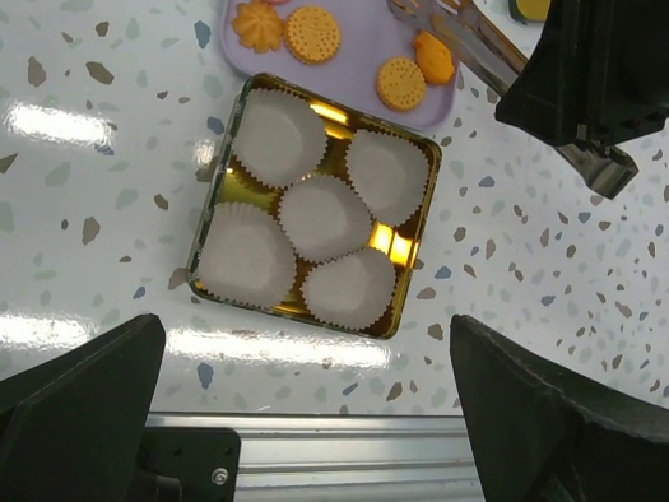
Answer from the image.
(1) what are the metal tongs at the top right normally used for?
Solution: picking up food
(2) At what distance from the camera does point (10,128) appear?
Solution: 34.6 centimeters
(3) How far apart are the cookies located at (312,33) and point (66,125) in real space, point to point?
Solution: 20.7 centimeters
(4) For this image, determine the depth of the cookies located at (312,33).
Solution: 41.1 centimeters
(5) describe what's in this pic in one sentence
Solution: A gold square tin holding five empty white paper cups sits on a speckled surface, next to a purple tray of cookies, with metal tongs at the top right.
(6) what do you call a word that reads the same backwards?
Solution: a palindrome
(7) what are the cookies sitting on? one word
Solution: Tray
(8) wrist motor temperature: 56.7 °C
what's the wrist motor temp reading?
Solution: The wrist motor temperature is 56.7 °C.
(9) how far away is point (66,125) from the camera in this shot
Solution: 36.0 centimeters
